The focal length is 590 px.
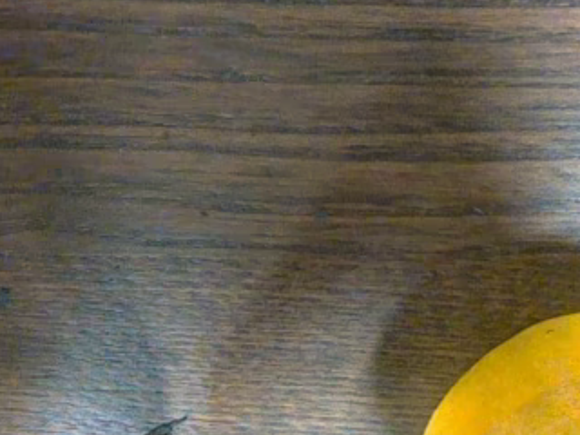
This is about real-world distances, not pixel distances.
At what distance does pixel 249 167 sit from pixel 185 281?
0.02 metres

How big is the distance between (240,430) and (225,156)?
4.8cm

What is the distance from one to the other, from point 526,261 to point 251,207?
0.04m

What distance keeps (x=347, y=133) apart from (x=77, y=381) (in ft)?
0.21

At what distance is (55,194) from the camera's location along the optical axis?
3.92 inches

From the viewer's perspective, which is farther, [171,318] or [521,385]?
[171,318]

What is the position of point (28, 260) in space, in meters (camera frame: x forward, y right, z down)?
(0.104, -0.042, 0.007)

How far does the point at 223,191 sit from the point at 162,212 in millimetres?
11

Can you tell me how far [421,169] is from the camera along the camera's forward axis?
0.280 ft

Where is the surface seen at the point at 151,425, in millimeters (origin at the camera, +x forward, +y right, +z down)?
(108, -24, 37)

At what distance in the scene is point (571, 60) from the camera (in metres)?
0.08

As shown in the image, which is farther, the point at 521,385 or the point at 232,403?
the point at 232,403

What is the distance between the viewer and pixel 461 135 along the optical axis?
0.08 metres

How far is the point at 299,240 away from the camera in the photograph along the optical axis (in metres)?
0.09

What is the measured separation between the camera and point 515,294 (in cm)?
8.7

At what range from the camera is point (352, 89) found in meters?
0.09

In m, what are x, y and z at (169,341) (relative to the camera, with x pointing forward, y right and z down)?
(0.103, -0.020, 0.021)

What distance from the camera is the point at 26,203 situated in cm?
10.1

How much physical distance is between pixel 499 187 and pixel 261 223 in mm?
37

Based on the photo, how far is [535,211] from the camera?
0.08 meters
